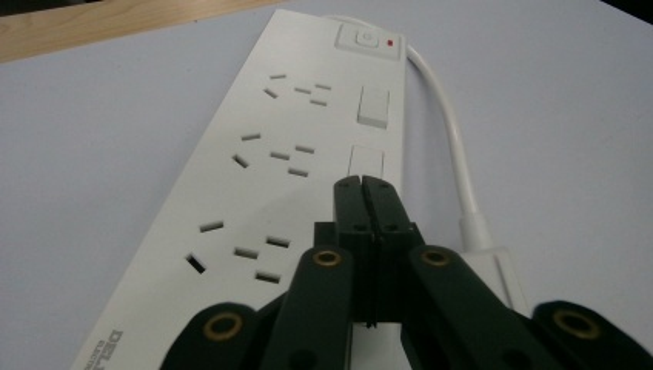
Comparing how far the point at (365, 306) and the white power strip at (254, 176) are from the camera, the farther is the white power strip at (254, 176).
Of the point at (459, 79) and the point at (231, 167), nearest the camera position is the point at (231, 167).
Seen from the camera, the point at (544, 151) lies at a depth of 19.7cm.
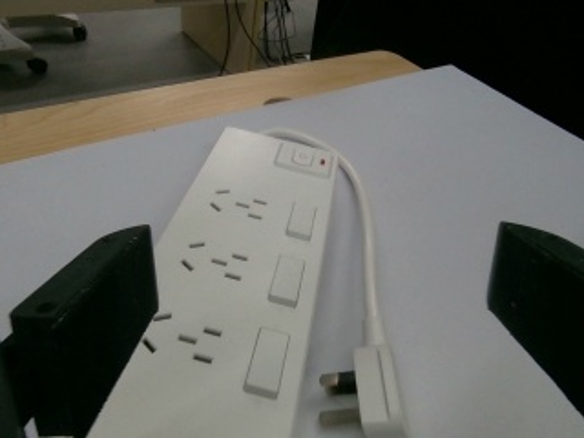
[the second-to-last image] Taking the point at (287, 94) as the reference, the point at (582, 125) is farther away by 5.7cm.
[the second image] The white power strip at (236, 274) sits 19.6cm from the camera.
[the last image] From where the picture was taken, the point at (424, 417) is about 18.8cm away.
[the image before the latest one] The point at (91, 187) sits 14.6cm from the camera.
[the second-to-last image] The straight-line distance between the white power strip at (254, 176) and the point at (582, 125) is 21.8cm.
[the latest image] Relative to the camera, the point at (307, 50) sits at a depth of 182.5cm.
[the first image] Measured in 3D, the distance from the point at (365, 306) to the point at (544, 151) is 17.4cm.
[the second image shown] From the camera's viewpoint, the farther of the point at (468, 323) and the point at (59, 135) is the point at (59, 135).
